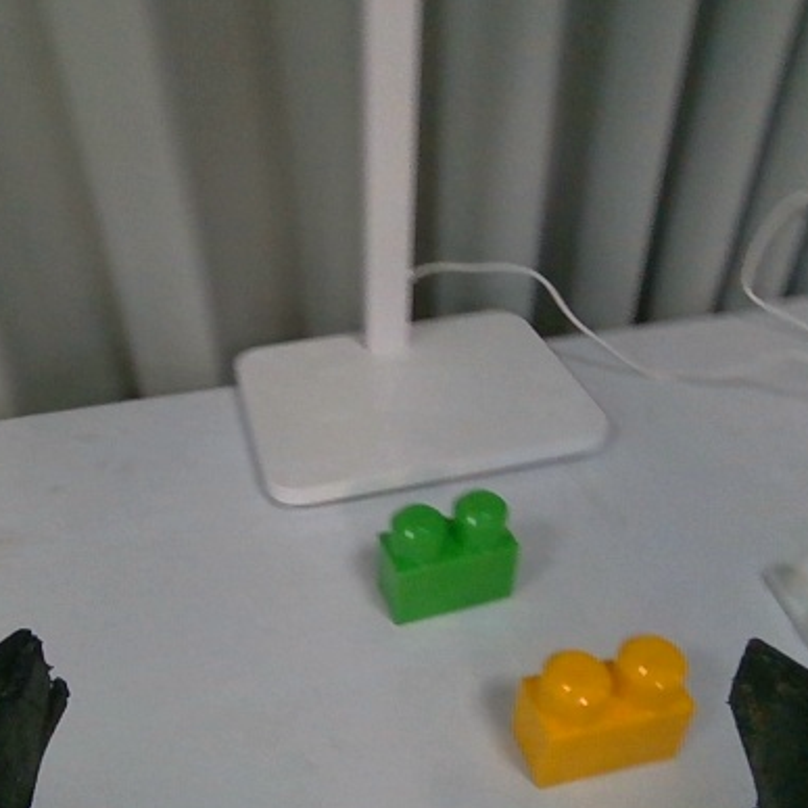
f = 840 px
Give me the width of the yellow block at x=606, y=708, please. Answer: 7.3 centimetres.
What's the depth to the yellow block at x=606, y=708? Answer: 33.0 centimetres.
